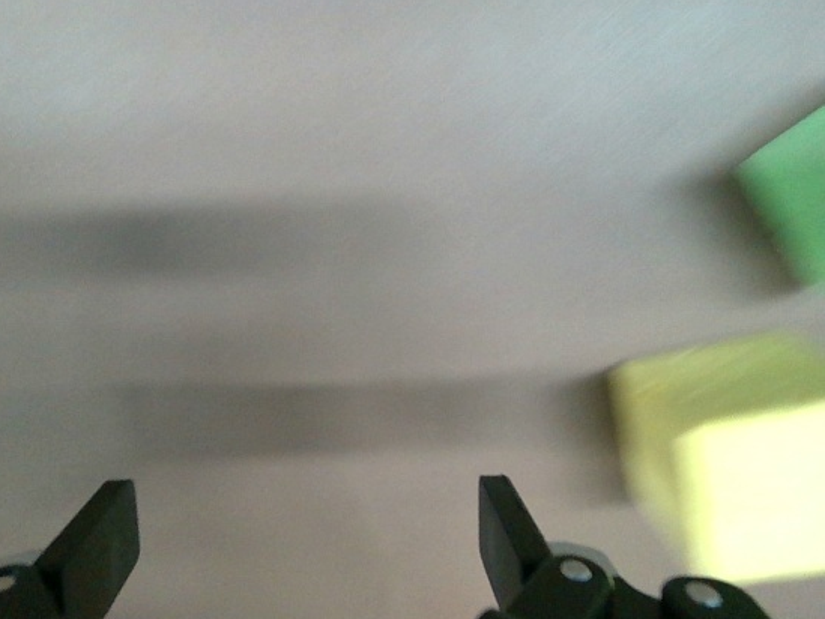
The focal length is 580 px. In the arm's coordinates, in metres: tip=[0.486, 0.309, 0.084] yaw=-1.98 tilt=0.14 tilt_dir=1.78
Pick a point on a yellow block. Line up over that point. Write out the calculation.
Yellow block: pixel (720, 421)
Where the gripper would land: (343, 373)
Gap right in the picture ≈ 0.130 m
Gap up in the picture ≈ 0.004 m
Picture right, in the arm's axes = (cos(yaw), sin(yaw)) = (cos(-1.98), sin(-1.98)) = (-0.398, -0.917)
Picture up, in the arm's axes = (-sin(yaw), cos(yaw)) = (0.917, -0.398)
Move = gap right * picture right + gap up * picture up = 0.130 * (-0.398, -0.917) + 0.004 * (0.917, -0.398) = (-0.048, -0.121) m
Target = tip + move = (0.486, 0.309) + (-0.048, -0.121) = (0.438, 0.188) m
Length of the move = sqrt((-0.048)^2 + (-0.121)^2) = 0.130 m
Lined up before moving (within 0.02 m)? 0.130 >= 0.02, so no
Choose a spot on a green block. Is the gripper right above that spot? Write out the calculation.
Green block: pixel (783, 179)
Where the gripper would land: (343, 373)
Gap right in the picture ≈ 0.162 m
Gap up in the picture ≈ 0.081 m
Picture right, in the arm's axes = (cos(yaw), sin(yaw)) = (cos(-1.98), sin(-1.98)) = (-0.398, -0.917)
Picture up, in the arm's axes = (-sin(yaw), cos(yaw)) = (0.917, -0.398)
Move = gap right * picture right + gap up * picture up = 0.162 * (-0.398, -0.917) + 0.081 * (0.917, -0.398) = (0.010, -0.181) m
Target = tip + move = (0.486, 0.309) + (0.010, -0.181) = (0.496, 0.128) m
Length of the move = sqrt(0.010^2 + (-0.181)^2) = 0.181 m
Lined up (within 0.02 m)? 0.181 >= 0.02, so no
